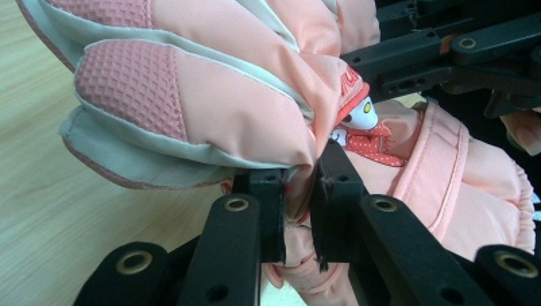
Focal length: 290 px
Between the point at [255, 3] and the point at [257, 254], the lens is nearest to the point at [257, 254].
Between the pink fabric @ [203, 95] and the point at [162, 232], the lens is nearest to the pink fabric @ [203, 95].
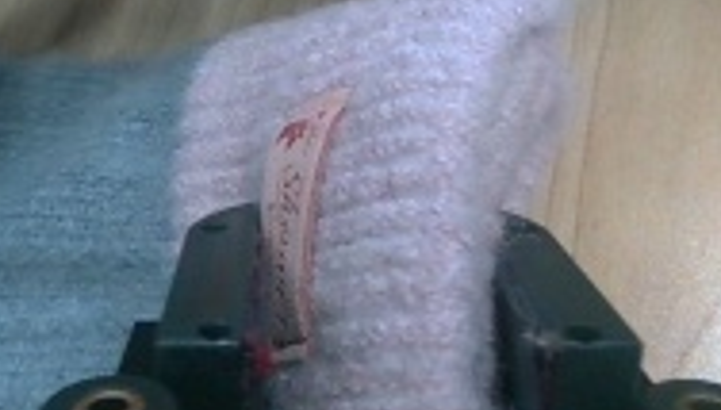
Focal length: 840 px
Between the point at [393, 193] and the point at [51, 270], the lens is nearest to the point at [393, 193].
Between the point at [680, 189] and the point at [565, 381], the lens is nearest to the point at [565, 381].
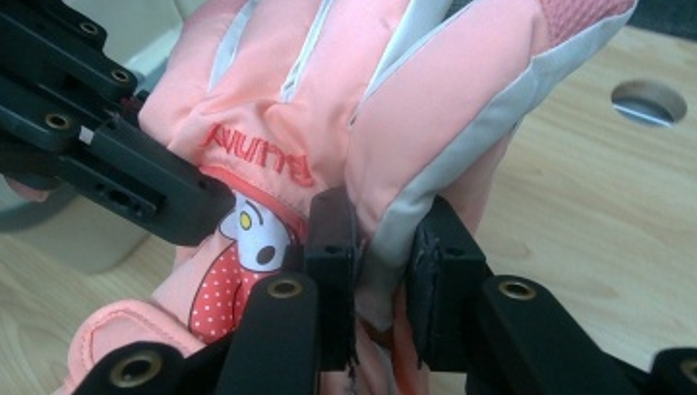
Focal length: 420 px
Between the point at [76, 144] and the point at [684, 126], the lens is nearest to the point at [76, 144].
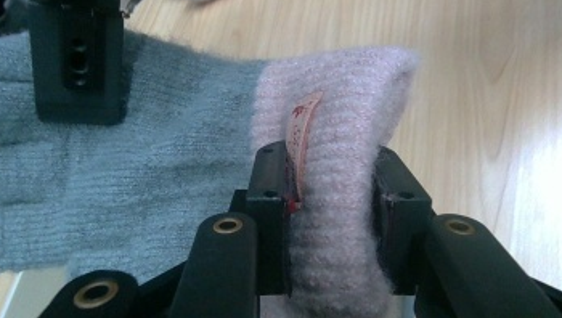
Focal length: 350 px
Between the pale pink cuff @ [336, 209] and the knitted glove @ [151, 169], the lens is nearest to the pale pink cuff.
